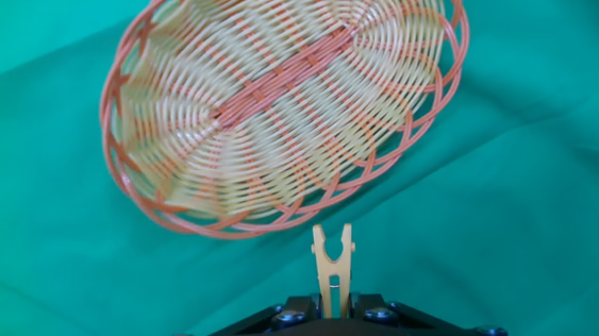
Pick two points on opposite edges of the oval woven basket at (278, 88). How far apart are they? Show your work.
True span ~ 18.4 cm
Edges: (101, 111), (439, 111)
Span in the image = 439 - 101 = 338 px
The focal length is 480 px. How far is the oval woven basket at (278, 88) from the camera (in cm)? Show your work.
Distance from the camera = focal length * true span / span in the image = 480 * 18.4 / 338 = 26.1 cm
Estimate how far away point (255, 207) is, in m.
0.276
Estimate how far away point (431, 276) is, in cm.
36.9
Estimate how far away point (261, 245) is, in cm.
31.1
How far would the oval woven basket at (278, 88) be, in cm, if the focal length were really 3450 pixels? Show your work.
Distance from the camera = focal length * true span / span in the image = 3450 * 18.4 / 338 = 187.8 cm
